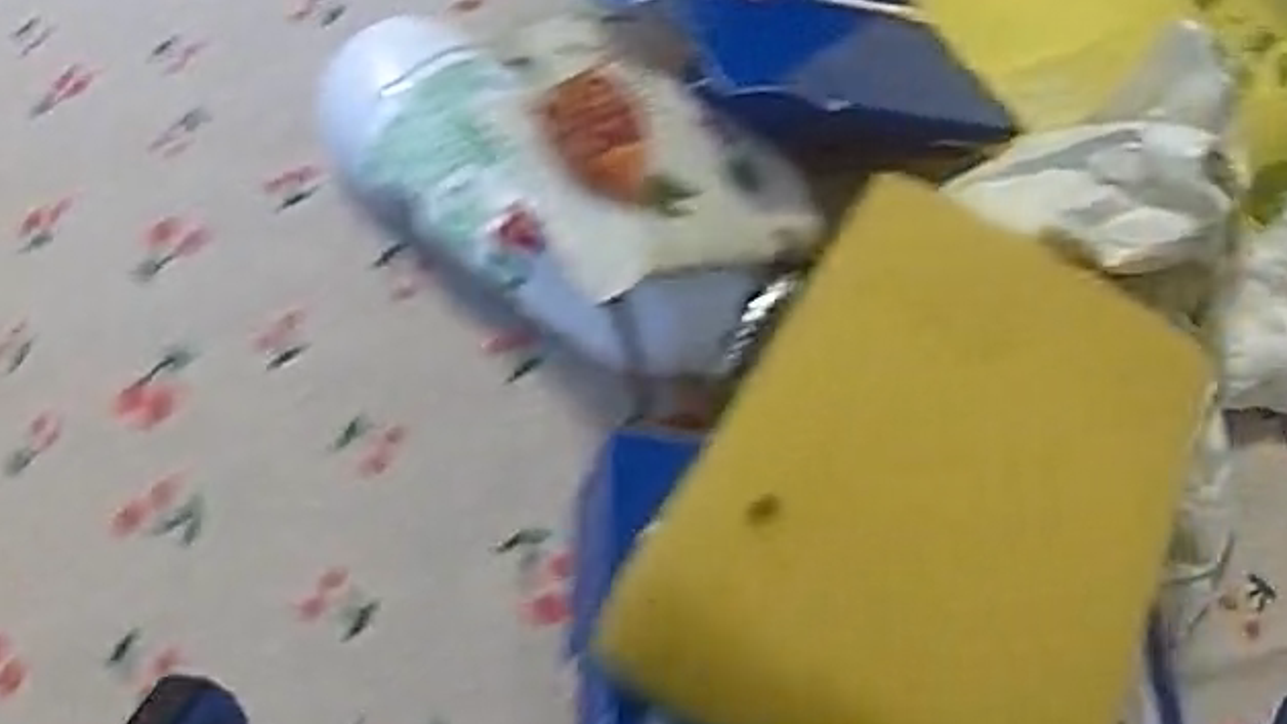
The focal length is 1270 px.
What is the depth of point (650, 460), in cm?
17.8
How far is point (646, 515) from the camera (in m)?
0.17
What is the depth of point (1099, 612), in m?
0.15
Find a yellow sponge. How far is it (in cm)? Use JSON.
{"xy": [904, 575], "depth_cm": 14.1}
